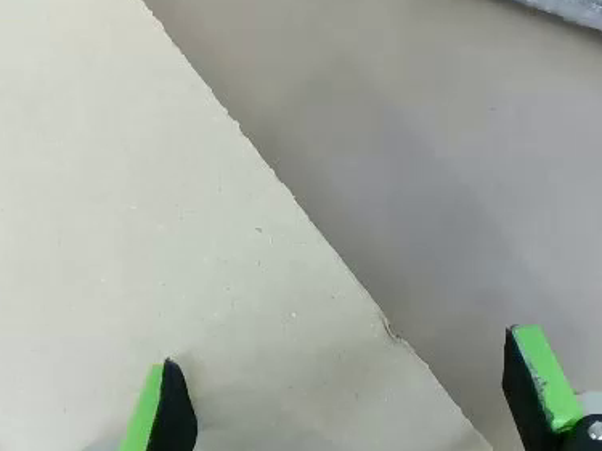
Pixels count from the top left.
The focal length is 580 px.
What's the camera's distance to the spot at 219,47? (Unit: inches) 10.5 inches.
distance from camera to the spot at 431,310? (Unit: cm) 24.0 centimetres.
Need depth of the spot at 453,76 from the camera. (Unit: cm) 24.3 centimetres.
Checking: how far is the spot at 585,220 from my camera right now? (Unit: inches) 9.0 inches.
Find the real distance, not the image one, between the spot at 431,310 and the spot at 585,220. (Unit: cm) 7.7 centimetres.
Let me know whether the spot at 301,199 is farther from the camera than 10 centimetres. Yes.
